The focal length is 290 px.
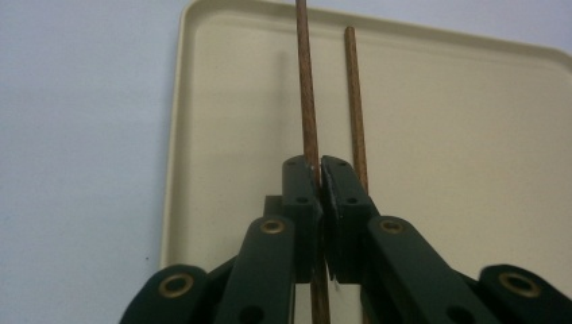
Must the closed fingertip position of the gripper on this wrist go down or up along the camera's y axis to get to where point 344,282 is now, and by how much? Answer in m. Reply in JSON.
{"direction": "down", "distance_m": 0.025}

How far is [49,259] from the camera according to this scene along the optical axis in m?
0.116

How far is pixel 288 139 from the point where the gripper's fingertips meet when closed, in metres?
0.061

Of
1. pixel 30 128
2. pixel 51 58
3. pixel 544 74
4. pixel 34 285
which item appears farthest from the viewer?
pixel 544 74

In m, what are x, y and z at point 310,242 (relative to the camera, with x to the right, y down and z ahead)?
(0.007, 0.021, 0.078)

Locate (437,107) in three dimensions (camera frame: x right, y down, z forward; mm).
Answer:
(114, -41, 219)

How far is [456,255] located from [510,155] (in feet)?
0.343

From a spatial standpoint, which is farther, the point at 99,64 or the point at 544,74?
the point at 544,74

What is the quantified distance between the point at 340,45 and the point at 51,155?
195 millimetres

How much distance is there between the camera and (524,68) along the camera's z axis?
0.278 meters

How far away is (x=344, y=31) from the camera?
0.231m

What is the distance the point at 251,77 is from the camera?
0.610 ft

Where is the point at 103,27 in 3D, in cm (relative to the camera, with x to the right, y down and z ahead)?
(-11.3, -8.3, 18.0)

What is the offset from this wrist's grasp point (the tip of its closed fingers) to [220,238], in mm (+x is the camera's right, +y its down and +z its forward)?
(-40, 28, 22)

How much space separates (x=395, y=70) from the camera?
0.227 m

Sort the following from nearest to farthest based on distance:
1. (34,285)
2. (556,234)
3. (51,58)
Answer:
(34,285) → (51,58) → (556,234)

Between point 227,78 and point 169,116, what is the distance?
1.72 inches

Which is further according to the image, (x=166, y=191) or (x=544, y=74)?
(x=544, y=74)

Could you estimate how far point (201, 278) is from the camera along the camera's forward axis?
0.194 ft

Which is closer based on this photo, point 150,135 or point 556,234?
point 150,135

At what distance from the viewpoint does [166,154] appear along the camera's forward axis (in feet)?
0.487

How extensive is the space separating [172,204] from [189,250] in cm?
2.2

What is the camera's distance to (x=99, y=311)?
112mm

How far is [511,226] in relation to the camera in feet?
0.602

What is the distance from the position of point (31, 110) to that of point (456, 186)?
24.2 centimetres

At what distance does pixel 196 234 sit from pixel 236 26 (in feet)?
0.480

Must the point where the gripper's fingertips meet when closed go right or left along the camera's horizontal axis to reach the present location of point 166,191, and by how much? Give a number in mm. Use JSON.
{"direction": "left", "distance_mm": 62}
